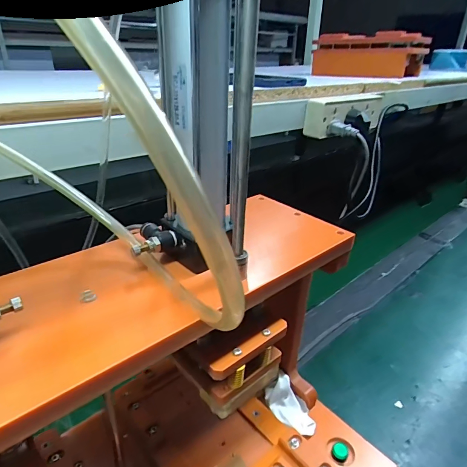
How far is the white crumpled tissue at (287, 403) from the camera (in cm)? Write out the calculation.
Endpoints: (275, 380), (310, 436)
Actual span: about 7.6 cm
Apparent span = sqrt((310 - 275)^2 + (436 - 380)^2) = 66 px
Focal length: about 350 px
Depth = focal length * actual span / apparent span = 350 * 7.6 / 66 = 40.3 cm
